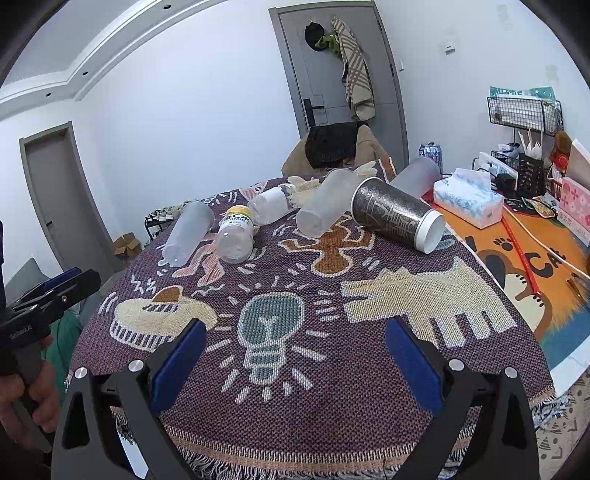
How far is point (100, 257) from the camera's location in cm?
205.3

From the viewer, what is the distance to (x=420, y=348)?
0.078m

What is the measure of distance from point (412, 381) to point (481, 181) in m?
0.414

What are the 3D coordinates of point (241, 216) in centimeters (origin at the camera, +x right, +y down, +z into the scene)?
(-9.8, -6.7, 40.6)

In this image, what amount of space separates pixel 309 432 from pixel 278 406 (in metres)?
0.037

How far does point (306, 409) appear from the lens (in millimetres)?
158

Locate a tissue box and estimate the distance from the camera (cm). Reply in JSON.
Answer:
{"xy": [468, 202], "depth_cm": 31.9}

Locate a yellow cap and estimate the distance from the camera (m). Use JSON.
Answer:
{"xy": [239, 211], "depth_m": 0.421}

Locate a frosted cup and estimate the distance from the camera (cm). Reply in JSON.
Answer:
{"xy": [186, 233], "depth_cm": 42.9}

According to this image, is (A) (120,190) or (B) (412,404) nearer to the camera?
(B) (412,404)

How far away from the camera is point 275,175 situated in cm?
189.1

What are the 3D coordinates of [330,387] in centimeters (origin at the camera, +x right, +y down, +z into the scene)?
(3.1, 11.8, 17.2)

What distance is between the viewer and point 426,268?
26.4 cm

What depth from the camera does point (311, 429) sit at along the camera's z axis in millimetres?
141

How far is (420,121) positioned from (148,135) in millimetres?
2386

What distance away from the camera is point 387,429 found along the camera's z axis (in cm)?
12.5

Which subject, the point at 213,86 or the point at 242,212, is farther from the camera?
the point at 213,86

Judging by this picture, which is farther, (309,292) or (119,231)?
(119,231)

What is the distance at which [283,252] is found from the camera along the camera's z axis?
377mm

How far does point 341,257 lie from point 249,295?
14.3 centimetres
